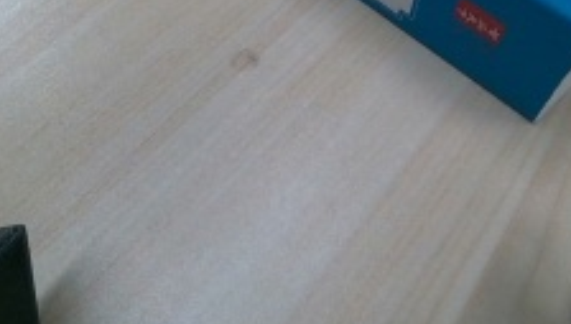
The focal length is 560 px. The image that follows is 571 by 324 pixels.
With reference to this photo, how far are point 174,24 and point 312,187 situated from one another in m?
0.053

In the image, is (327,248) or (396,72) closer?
(327,248)

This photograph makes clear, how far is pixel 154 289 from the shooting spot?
10.0 cm

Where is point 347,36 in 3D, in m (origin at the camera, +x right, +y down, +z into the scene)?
(0.014, -0.029, 0.134)

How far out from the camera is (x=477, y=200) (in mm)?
114

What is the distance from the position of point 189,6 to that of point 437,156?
0.068m

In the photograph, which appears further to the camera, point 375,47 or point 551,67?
point 375,47

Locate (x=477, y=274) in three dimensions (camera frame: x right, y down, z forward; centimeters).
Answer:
(3.7, 2.2, 10.6)

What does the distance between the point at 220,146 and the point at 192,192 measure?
12 mm

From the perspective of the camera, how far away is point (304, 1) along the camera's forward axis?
139 millimetres

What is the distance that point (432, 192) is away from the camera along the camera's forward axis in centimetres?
11.4

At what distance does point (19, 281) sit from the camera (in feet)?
0.252

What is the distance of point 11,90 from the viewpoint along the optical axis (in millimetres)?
120

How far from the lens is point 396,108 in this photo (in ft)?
0.408

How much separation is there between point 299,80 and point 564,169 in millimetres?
59

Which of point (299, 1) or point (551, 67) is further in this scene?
point (299, 1)

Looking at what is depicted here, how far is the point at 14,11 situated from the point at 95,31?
0.021 m

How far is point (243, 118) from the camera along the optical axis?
120mm

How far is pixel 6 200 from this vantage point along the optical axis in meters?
0.107

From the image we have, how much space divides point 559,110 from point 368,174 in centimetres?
4.7

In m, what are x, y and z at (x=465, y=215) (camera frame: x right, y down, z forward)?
(0.036, 0.011, 0.112)
